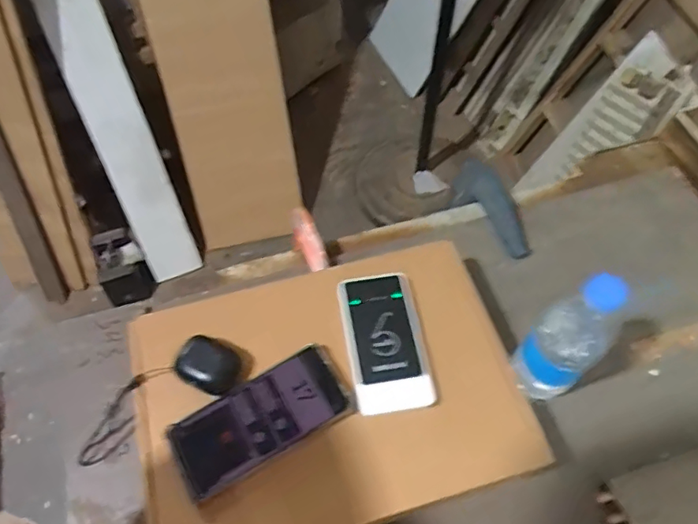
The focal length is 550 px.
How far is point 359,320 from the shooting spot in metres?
0.560

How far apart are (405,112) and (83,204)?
101.3cm

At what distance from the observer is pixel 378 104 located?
179.7cm

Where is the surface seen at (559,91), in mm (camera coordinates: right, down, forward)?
(596, -481, 1557)

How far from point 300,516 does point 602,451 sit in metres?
0.329

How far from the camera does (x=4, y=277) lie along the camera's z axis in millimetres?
1515

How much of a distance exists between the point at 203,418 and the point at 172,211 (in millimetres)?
1116

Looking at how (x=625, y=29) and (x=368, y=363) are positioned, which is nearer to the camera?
(x=368, y=363)

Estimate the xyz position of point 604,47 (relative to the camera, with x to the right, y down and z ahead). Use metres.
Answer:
(0.657, -0.551, 1.416)

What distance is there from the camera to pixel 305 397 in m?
0.520

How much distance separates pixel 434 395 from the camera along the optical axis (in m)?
0.523

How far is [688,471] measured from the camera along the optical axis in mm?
563

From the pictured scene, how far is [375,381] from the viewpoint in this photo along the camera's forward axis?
527 millimetres

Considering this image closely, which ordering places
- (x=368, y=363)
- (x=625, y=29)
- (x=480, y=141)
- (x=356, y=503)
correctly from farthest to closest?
(x=480, y=141) > (x=625, y=29) > (x=368, y=363) > (x=356, y=503)

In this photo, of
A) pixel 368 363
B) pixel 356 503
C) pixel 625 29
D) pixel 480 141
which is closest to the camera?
pixel 356 503

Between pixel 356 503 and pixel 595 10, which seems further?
pixel 595 10

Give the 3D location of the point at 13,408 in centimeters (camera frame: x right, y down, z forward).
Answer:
(-81.4, 35.5, 133.6)

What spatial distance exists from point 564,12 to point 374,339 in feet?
4.192

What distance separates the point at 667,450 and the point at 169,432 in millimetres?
507

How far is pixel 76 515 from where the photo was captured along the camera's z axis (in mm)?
530

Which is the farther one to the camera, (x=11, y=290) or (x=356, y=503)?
(x=11, y=290)

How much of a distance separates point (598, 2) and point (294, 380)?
4.400 ft

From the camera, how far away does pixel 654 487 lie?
1.827 ft
